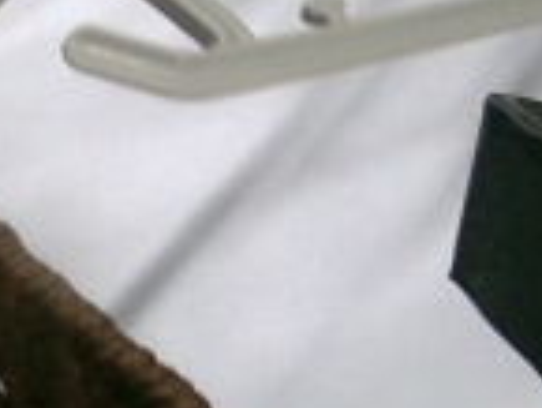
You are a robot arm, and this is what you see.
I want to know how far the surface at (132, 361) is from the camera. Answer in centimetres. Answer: 14.2 cm
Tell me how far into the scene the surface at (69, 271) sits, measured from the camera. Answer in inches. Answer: 11.0 in
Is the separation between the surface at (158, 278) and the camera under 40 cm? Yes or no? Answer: yes
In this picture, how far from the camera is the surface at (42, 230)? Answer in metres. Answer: 0.285 m
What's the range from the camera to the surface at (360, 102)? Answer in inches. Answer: 13.8 in
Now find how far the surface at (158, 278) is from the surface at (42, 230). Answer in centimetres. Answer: 4.6 cm
